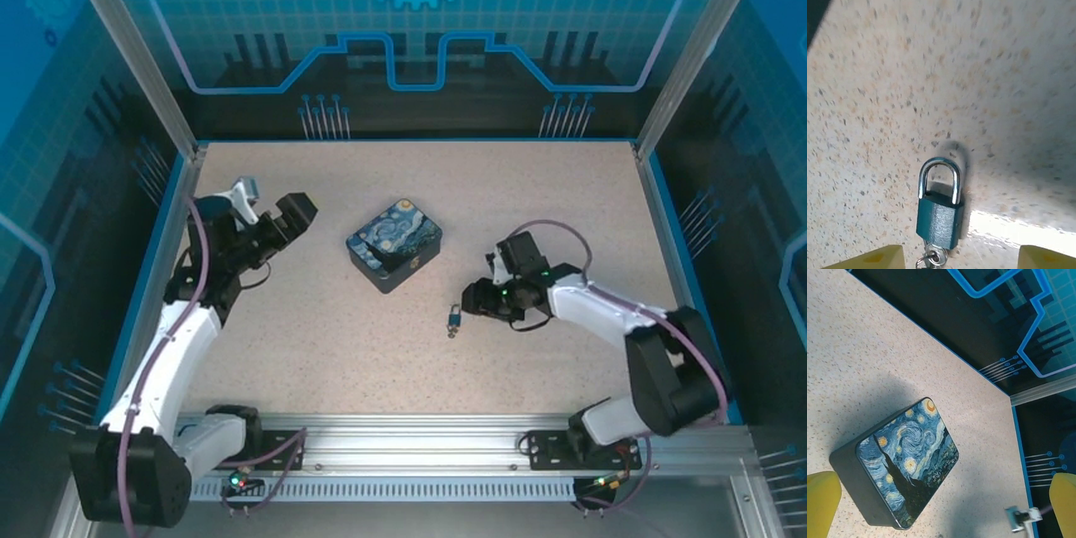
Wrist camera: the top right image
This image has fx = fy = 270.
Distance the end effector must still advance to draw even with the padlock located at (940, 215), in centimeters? 4.0 cm forward.
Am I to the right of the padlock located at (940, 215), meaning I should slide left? Yes.
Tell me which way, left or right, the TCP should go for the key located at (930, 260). Left for the key located at (930, 260).
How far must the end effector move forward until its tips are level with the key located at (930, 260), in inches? Estimated 1.7 in.
